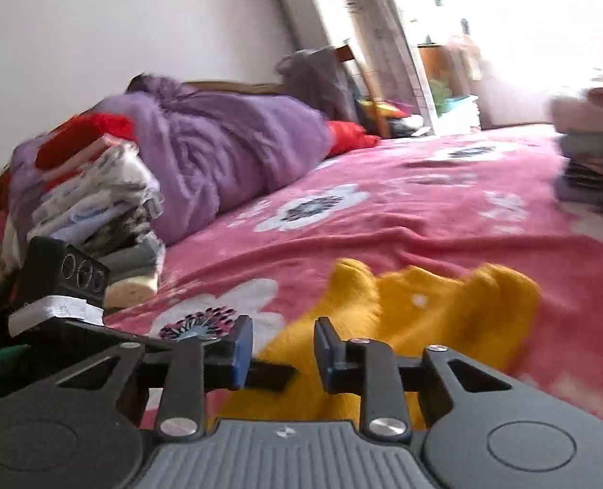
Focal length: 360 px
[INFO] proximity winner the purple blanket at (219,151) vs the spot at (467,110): The purple blanket at (219,151).
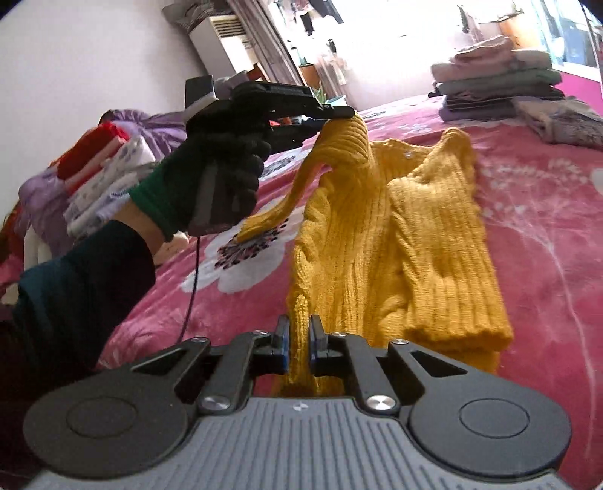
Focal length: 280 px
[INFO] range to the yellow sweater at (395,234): 0.21 m.
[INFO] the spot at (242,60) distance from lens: 1.82 m.
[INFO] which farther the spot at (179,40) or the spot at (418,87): The spot at (418,87).
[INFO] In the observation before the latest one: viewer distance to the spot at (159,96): 0.99 m.
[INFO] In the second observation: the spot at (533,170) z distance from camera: 0.24 m.
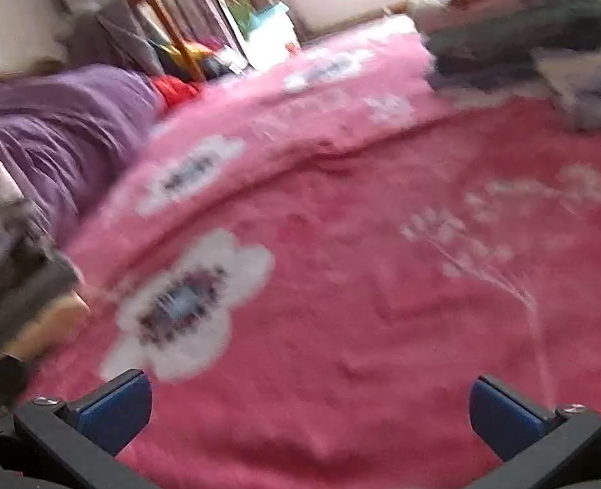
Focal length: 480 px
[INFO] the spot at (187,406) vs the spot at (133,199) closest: The spot at (187,406).
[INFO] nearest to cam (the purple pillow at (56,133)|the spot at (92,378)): The spot at (92,378).
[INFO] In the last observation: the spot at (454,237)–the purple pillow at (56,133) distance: 0.85 m.
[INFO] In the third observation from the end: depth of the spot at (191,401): 0.06 m.
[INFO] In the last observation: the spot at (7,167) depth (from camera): 0.75 m.
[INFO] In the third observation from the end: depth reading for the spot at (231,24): 1.78 m.
